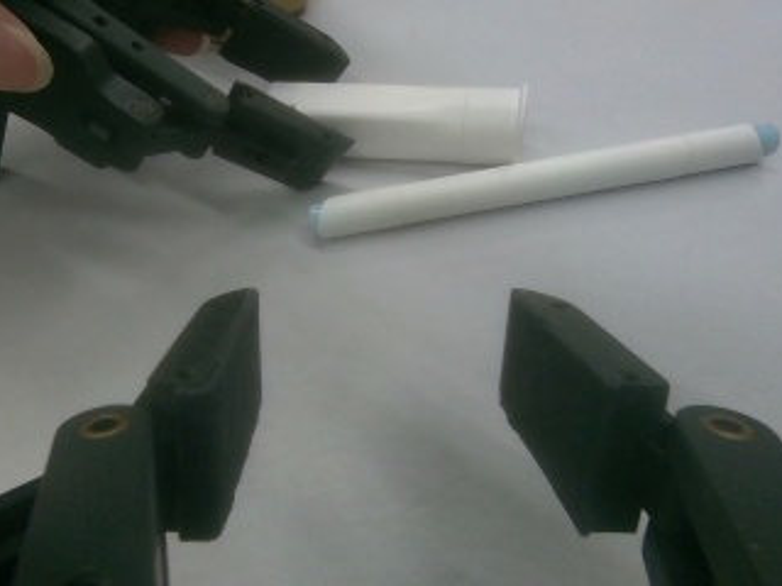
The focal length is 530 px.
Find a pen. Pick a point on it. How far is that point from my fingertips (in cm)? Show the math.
Where the fingertips would meet: at (378, 324), depth ≈ 11.2 cm
Pen: at (692, 152), depth ≈ 16.5 cm
Ahead = object depth - fingertip depth = 16.5 - 11.2 = 5.3 cm
Right of the fingertips ≈ 10.3 cm
Down from the fingertips ≈ -5.1 cm
Total distance = sqrt(ahead^2 + right^2 + down^2) = sqrt(5.3^2 + 10.3^2 + (-5.1)^2) = 12.7 cm
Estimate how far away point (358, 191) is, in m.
0.183
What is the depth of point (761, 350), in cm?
13.4
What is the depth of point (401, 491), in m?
0.123
